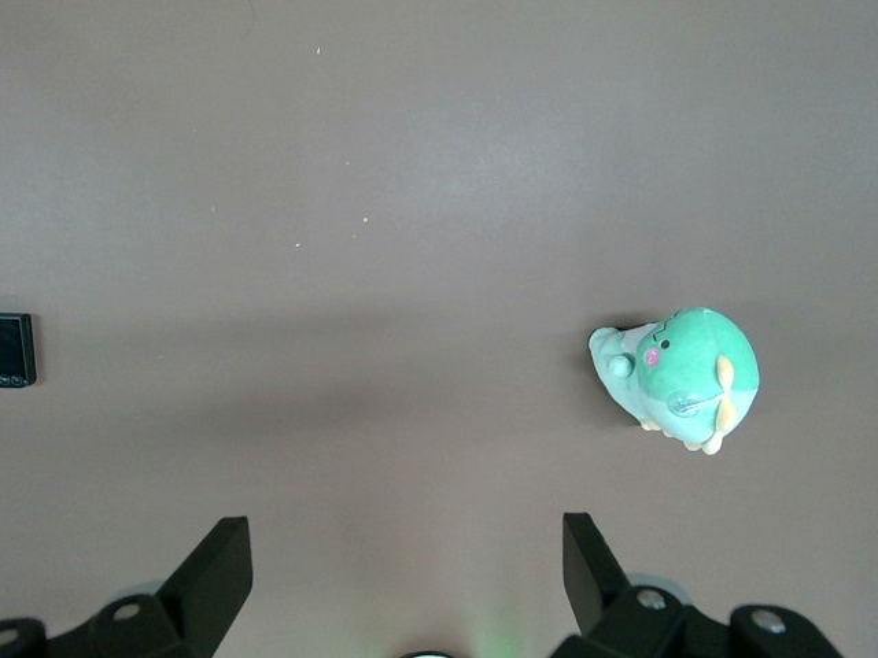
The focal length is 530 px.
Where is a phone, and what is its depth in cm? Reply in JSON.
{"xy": [15, 351], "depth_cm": 58.6}
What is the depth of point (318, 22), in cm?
55.0
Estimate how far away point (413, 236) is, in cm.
59.4
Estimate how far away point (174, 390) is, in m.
0.62
